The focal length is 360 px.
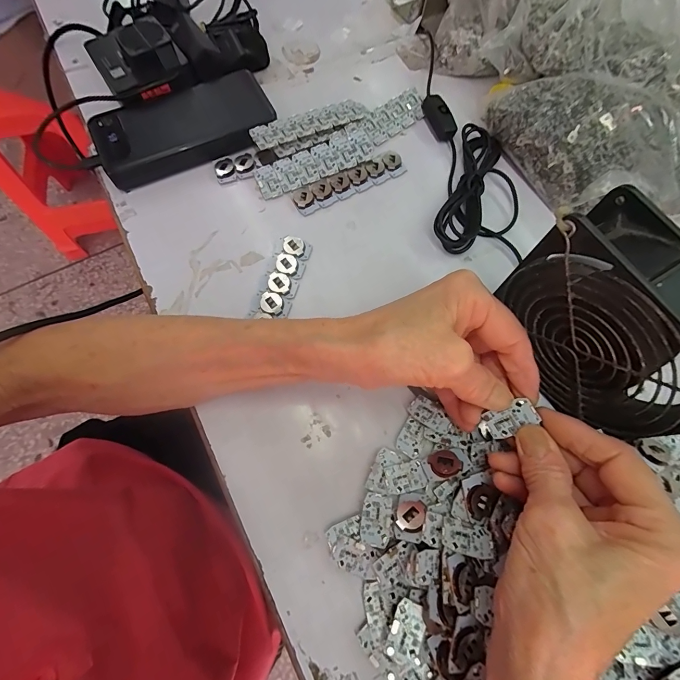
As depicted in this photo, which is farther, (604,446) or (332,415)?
(332,415)

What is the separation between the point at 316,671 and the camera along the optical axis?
0.676ft

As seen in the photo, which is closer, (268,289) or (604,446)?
(604,446)

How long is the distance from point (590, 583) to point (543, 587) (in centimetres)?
1.8

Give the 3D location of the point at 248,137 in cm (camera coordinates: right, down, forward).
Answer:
(-8.3, -18.3, 32.7)

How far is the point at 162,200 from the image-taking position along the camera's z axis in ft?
1.047

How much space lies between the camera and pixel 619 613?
14.4 centimetres

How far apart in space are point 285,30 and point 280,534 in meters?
0.508

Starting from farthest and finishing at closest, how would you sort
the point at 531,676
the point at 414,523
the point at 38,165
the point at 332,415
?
the point at 38,165, the point at 332,415, the point at 414,523, the point at 531,676

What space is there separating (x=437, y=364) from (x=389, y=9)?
1.574 feet

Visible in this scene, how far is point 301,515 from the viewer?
0.233 metres

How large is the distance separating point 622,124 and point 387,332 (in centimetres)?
29.3

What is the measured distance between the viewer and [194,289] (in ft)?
0.946

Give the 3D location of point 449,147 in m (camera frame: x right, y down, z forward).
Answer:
(0.104, -0.184, 0.345)

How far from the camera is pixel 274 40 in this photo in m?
0.401

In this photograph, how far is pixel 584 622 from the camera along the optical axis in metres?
0.141

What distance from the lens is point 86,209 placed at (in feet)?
3.536

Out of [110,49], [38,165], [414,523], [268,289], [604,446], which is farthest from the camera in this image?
[38,165]

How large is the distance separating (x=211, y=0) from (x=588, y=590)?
1.892ft

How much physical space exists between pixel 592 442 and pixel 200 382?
22.2 cm

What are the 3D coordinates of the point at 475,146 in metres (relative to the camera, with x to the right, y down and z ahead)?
(0.128, -0.183, 0.341)

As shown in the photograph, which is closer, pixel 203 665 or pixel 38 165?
pixel 203 665

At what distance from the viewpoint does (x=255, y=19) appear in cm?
38.9
